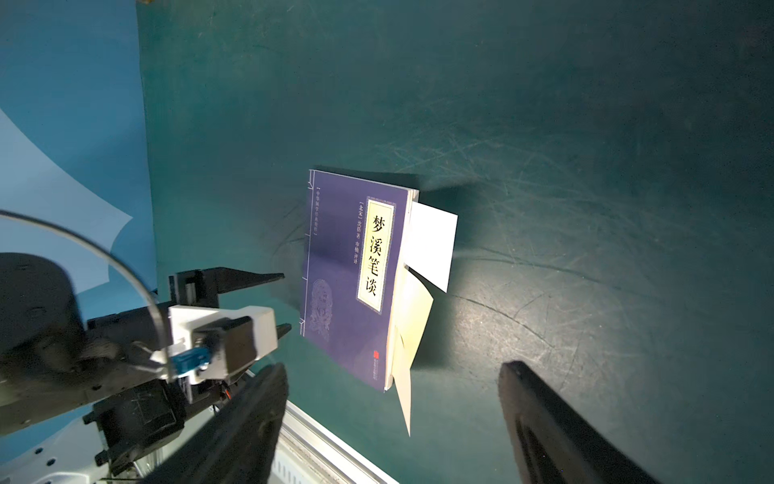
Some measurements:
In 3D, how far are the fingertips from the dark blue cover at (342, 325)? Use mm. Just the number.
195
In 3D, how far are the fingertips from the book? Use mm. Just the number.
166
